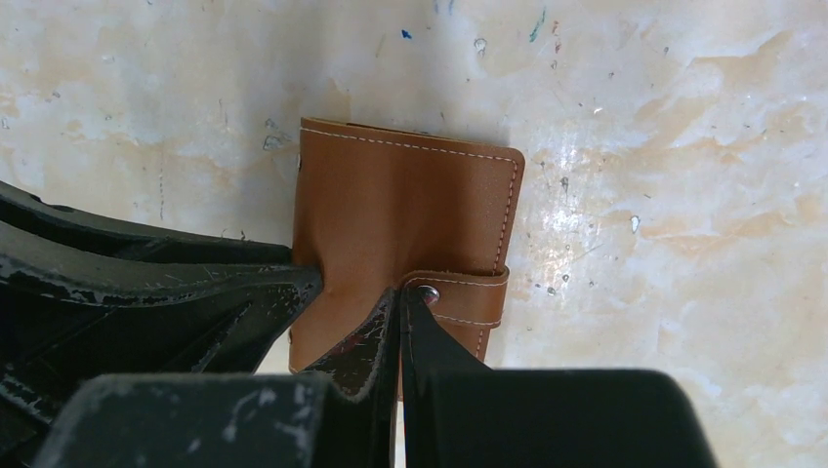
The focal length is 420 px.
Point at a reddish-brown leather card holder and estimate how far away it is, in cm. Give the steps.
Pixel: (406, 195)
Opposite edges: (293, 244), (504, 259)
Apparent size = sqrt((504 - 293)^2 + (259 - 244)^2) = 212 px
Physical size: about 8.1 cm
Distance from the camera = focal length * physical size / apparent size = 420 * 8.1 / 212 = 16.0 cm
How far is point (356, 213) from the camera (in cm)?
15.5
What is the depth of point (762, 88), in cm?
13.8
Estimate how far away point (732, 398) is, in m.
0.171
